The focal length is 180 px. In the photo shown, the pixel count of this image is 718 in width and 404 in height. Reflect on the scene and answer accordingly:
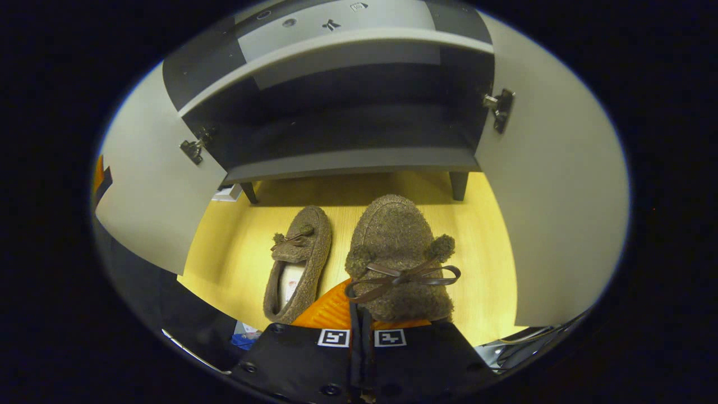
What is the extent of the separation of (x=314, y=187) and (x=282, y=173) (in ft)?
0.447

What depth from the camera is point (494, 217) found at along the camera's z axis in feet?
0.910

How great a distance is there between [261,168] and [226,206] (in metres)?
0.262

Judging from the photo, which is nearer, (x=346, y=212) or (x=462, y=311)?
(x=462, y=311)

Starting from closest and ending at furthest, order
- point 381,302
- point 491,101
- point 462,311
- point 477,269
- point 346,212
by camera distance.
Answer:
point 381,302 → point 491,101 → point 462,311 → point 477,269 → point 346,212

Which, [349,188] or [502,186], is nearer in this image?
[502,186]

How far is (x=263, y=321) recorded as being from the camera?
0.744 feet

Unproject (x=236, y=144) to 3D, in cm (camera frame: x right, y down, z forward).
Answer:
(-28.2, -16.1, 31.9)

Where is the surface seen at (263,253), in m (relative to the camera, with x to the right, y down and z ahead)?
(-0.196, 0.109, 0.315)

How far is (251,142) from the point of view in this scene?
1.190 feet

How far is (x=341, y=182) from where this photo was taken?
1.297ft

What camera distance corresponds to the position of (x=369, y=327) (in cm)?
7.3

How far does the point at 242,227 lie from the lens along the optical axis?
36.4cm

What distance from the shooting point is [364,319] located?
0.081m

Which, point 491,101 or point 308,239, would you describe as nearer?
point 491,101

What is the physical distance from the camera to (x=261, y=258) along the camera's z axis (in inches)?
12.12

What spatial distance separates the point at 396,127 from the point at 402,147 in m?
0.070

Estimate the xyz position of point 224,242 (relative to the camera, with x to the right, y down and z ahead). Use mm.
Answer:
(-340, 103, 347)

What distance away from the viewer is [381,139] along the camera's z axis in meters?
0.273

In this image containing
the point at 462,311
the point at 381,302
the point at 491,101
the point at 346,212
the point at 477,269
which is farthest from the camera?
the point at 346,212

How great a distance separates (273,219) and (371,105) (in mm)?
381

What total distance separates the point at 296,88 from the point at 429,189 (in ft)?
1.523

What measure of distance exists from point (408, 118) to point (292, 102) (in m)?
0.343
